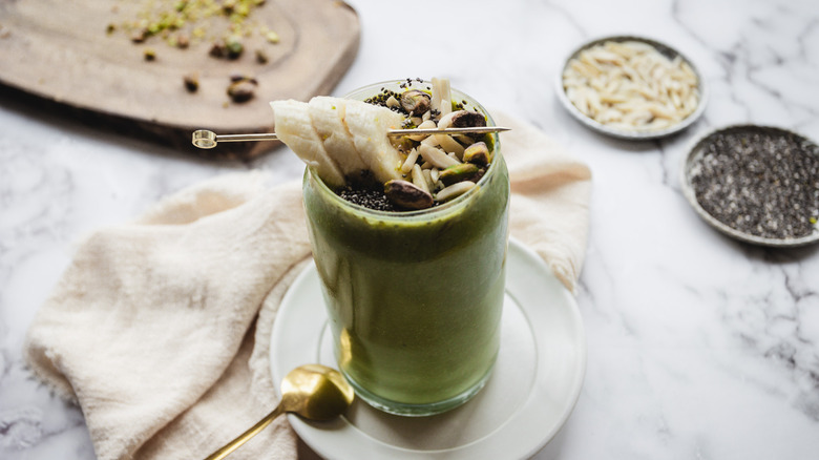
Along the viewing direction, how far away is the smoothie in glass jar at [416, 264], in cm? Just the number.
35
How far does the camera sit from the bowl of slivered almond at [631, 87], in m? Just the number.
0.60
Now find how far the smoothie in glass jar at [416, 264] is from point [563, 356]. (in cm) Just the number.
11
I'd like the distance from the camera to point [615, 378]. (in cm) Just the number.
46
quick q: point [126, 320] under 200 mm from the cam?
No
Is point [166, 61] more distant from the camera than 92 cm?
No
